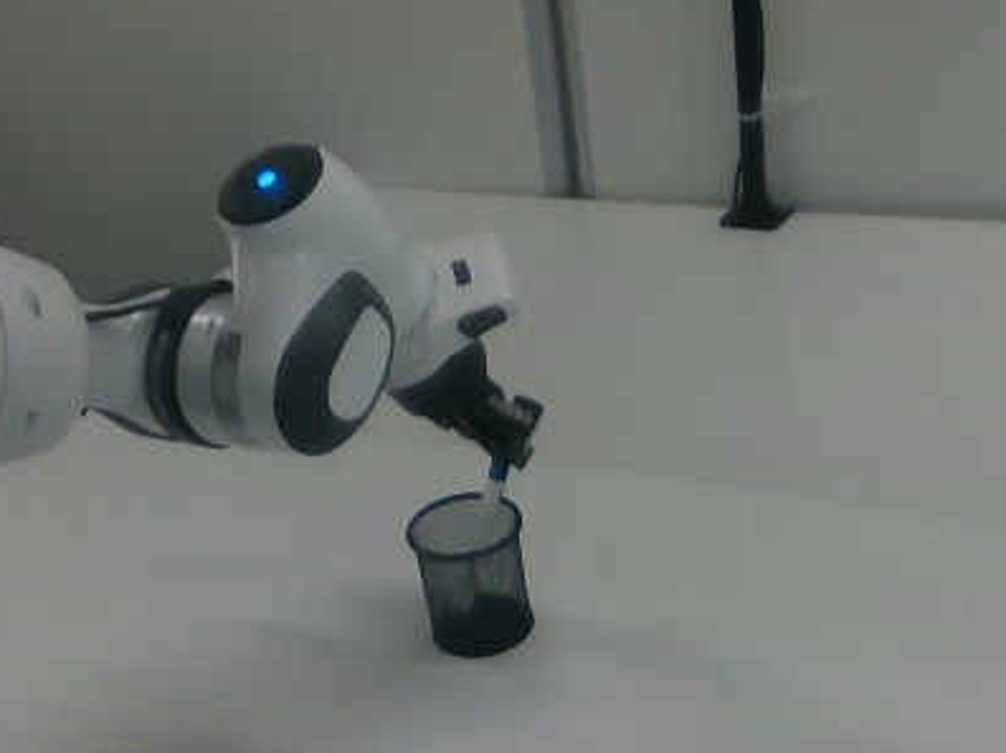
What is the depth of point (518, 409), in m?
1.09
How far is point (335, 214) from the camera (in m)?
0.90
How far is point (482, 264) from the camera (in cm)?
101.1
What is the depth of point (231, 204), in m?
0.90
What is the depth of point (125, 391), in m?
0.93
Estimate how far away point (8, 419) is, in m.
0.70
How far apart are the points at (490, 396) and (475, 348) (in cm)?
4.2
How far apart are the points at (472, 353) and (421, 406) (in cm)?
5.1
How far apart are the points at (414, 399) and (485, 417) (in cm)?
6.5
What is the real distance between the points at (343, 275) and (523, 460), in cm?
29.8
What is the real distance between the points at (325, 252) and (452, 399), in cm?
18.8
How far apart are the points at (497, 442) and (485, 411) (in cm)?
5.6
